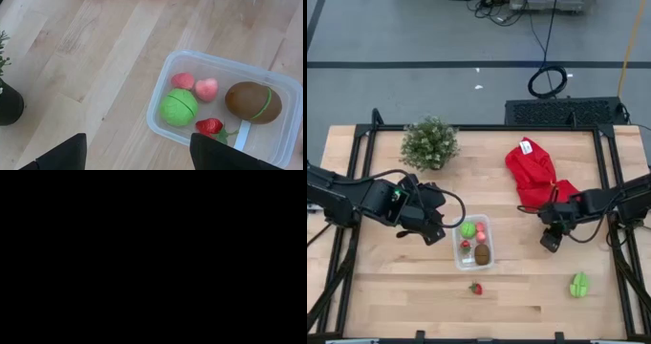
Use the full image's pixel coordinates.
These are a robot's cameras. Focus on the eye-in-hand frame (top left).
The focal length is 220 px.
<question>Sideways distance, fingertips to the strawberry seen at <209, 126>? Roughly is fine.</question>
<answer>right: 4 in</answer>
<question>What's the lateral misalignment of the green ball seen at <178, 106> relative to the jaws? Roughly is fine.</question>
<answer>right: 3 in</answer>
<question>Question for the scene: gripper goes 9 in ahead in its facing direction — is the strawberry seen at <209, 126> still beyond it? Write 1 for yes and 0 for no.</question>
<answer>0</answer>
<question>Approach-axis distance from fingertips to the green ball seen at <178, 106>, please. Roughly is fine.</question>
<answer>roughly 7 in</answer>
